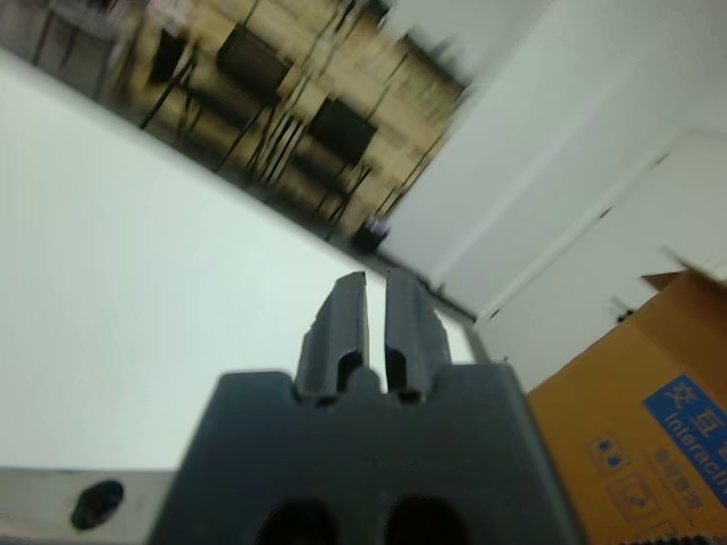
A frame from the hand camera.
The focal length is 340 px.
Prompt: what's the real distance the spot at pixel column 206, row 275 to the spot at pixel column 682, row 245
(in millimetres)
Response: About 2725 mm, straight-line.

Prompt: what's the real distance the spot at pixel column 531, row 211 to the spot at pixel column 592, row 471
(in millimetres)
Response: About 1953 mm, straight-line.

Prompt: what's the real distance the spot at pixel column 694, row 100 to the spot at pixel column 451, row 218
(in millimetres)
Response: About 1915 mm, straight-line.

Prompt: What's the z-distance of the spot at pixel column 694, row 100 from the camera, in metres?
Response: Maybe 2.360 m.

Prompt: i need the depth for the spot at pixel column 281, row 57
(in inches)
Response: About 89.0 in from the camera.

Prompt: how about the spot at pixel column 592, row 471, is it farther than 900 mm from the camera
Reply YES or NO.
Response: YES

